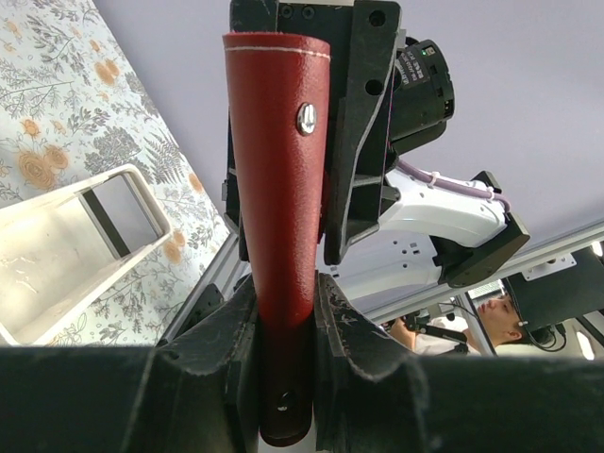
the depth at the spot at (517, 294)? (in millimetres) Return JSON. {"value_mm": 935}
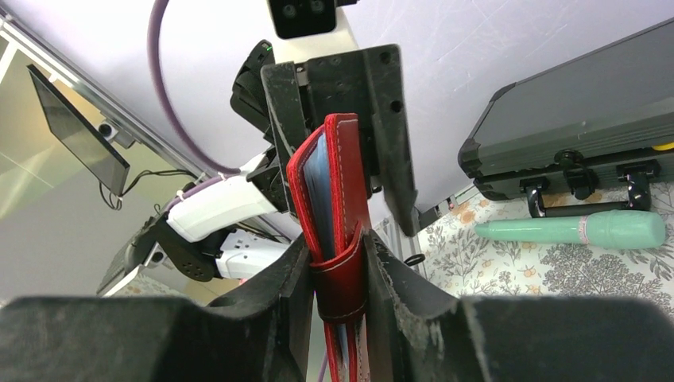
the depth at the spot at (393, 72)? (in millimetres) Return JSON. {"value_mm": 211}
